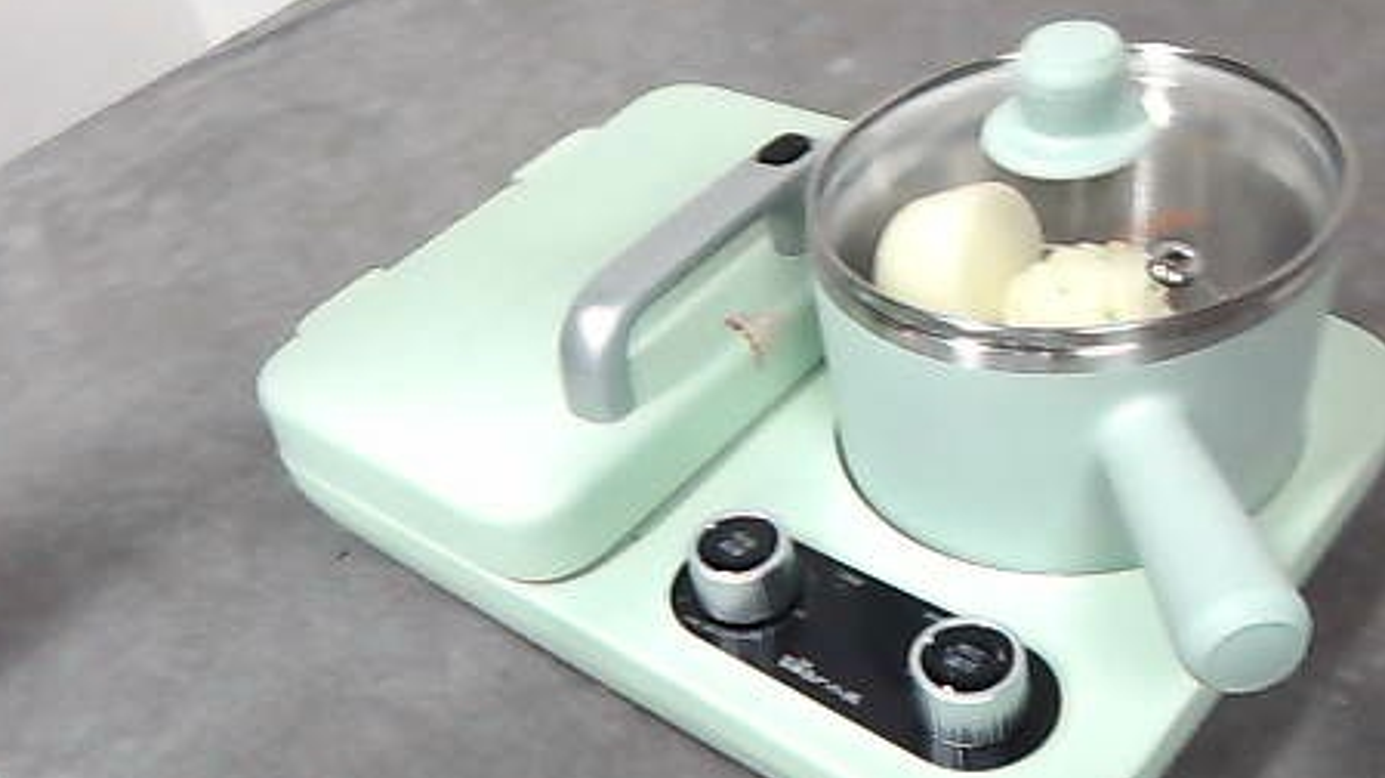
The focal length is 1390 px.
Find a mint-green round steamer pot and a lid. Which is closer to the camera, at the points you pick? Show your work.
Mint-green round steamer pot: at (1108, 446), depth ≈ 38.3 cm
Lid: at (1182, 155), depth ≈ 43.0 cm
Comparison: 38.3 < 43.0
Closer: mint-green round steamer pot
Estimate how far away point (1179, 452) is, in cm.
37.0
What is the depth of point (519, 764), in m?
0.48
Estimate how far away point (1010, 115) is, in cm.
40.6
